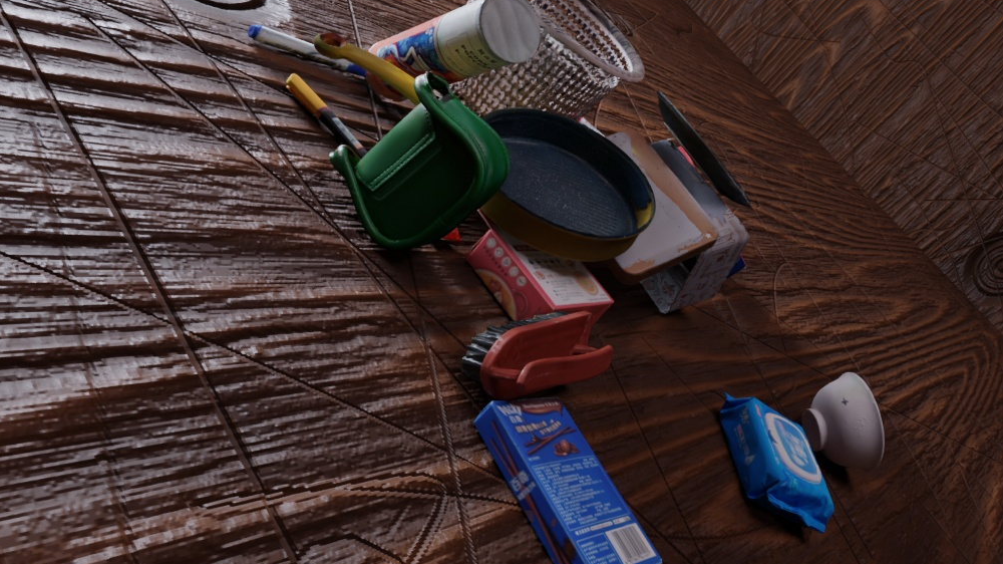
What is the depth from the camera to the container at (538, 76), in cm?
120.8
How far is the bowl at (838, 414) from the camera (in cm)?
110.0
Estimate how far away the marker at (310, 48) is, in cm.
94.7
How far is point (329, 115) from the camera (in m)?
0.860
